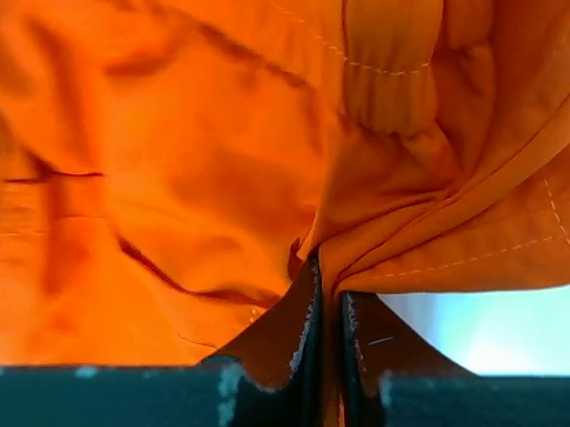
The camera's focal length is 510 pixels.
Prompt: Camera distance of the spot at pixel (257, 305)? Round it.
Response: ~0.17 meters

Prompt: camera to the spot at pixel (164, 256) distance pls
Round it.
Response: ~0.19 meters

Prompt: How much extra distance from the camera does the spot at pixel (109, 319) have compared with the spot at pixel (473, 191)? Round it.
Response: ~0.08 meters

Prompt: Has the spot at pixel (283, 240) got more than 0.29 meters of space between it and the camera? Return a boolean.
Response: false

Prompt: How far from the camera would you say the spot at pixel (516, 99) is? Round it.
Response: ~0.12 meters

